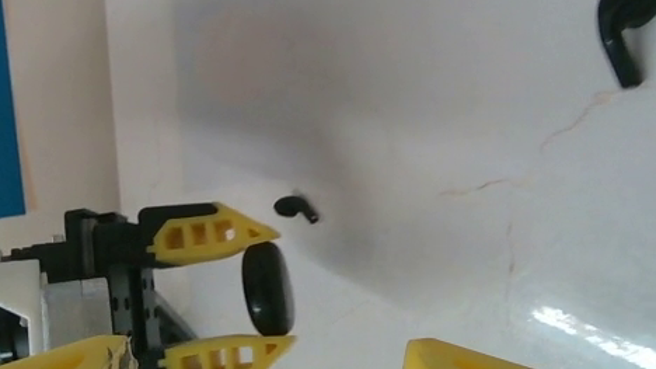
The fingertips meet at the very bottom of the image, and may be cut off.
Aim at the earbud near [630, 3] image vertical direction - Up.
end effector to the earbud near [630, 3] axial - 99 mm.
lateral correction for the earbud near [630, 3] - Right.
